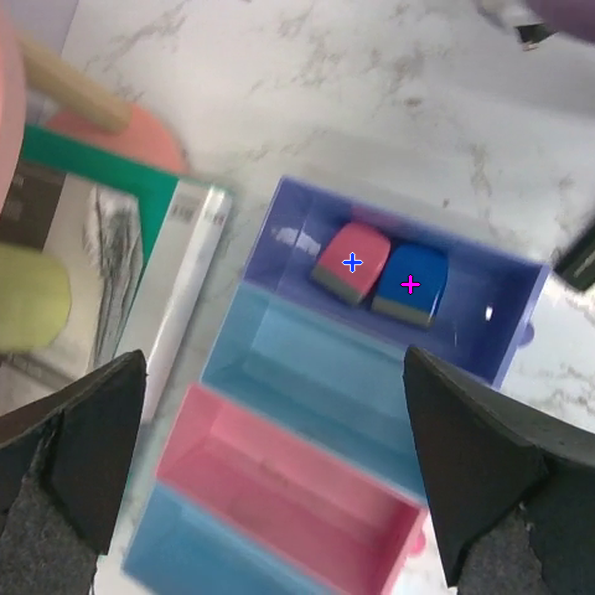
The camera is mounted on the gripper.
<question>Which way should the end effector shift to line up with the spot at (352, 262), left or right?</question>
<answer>right</answer>
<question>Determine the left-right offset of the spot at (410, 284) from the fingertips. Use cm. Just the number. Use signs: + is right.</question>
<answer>9.1</answer>
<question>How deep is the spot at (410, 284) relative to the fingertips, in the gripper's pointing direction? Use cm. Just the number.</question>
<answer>13.7</answer>
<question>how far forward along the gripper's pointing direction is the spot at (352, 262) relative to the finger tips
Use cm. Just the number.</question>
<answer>15.8</answer>
